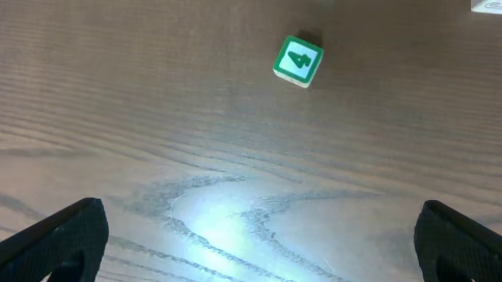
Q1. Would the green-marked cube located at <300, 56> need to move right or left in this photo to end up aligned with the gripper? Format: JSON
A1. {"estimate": "left"}

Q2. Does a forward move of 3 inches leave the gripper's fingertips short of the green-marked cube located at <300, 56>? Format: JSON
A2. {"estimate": true}

